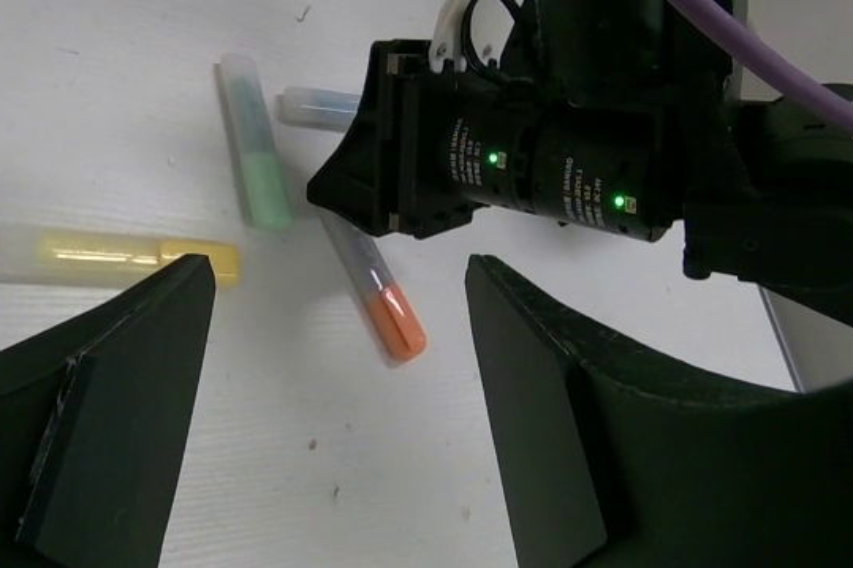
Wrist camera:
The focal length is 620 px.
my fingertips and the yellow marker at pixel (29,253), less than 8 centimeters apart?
No.

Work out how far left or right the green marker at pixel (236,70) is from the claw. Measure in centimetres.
7.3 centimeters left.

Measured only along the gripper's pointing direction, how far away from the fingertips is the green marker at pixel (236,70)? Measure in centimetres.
Around 22.8 centimeters.

